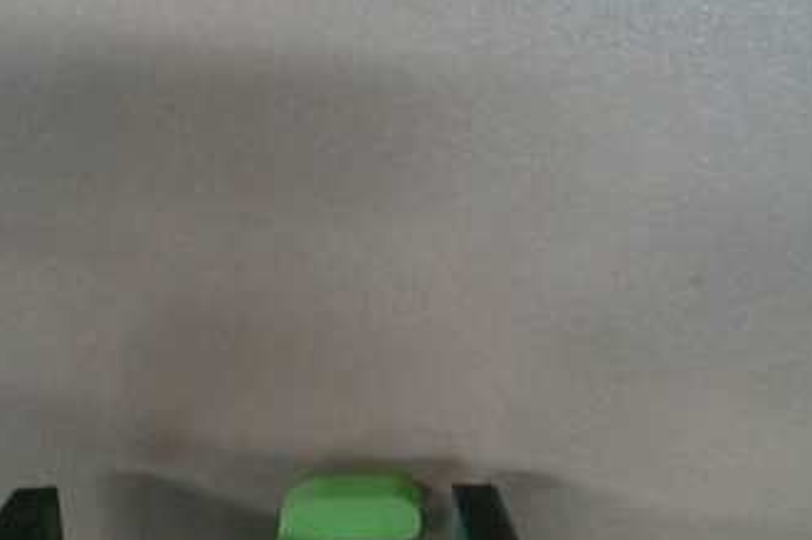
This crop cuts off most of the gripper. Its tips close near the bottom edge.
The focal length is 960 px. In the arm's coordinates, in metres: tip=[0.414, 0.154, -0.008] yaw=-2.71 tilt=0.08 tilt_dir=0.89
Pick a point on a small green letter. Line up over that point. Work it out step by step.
Small green letter: at (349, 528)
Spot straight below the gripper: (255, 523)
Offset right in the picture ≈ 0.016 m
Offset up in the picture ≈ 0.005 m
Picture right, in the arm's axes = (cos(yaw), sin(yaw)) = (cos(-2.71), sin(-2.71)) = (-0.908, -0.418)
Picture up, in the arm's axes = (-sin(yaw), cos(yaw)) = (0.418, -0.908)
Move = offset right × picture right + offset up × picture up = 0.016 × (-0.908, -0.418) + 0.005 × (0.418, -0.908) = (-0.012, -0.011) m
New position = tip + move = (0.414, 0.154) + (-0.012, -0.011) = (0.402, 0.143) m
Distance to move = √((-0.012)² + (-0.011)²) = 0.016 m
Lined up before the move (within 0.02 m)? 0.016 < 0.02, so yes
